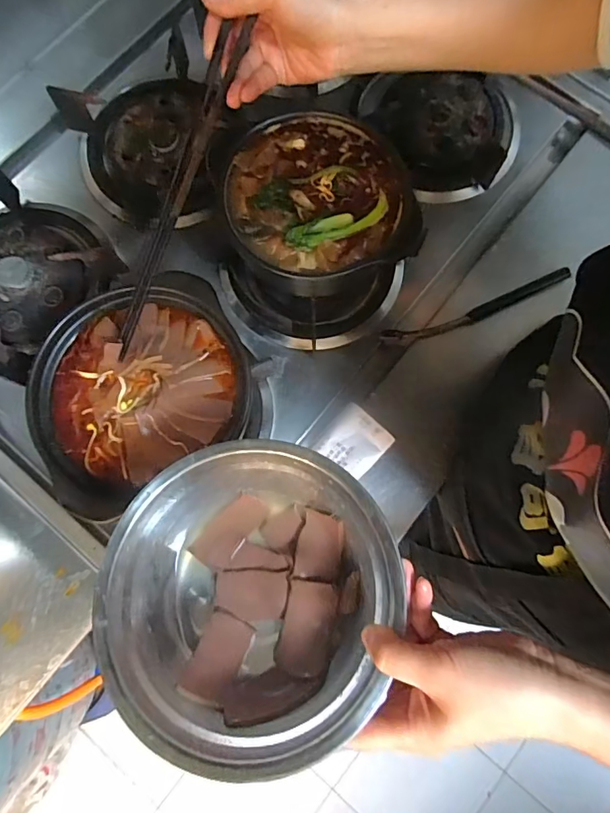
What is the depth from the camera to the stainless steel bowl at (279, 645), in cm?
32.3
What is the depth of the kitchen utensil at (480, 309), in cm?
56.0
